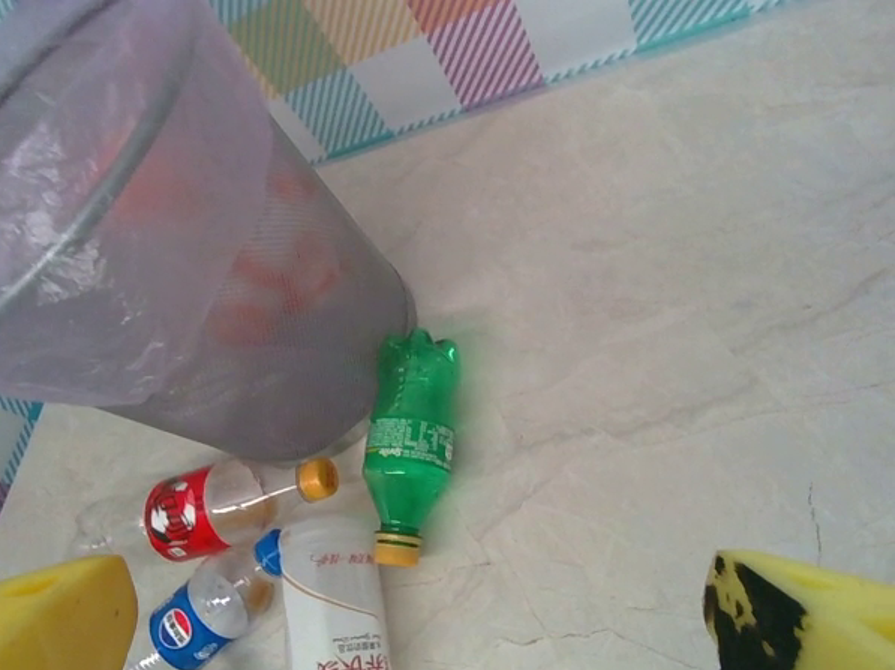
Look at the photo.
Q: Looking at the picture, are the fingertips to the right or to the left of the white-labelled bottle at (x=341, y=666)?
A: right
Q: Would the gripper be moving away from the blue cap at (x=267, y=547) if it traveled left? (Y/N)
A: N
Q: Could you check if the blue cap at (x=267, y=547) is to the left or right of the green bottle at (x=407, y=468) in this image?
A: left
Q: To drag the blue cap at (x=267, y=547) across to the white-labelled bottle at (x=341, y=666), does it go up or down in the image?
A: down
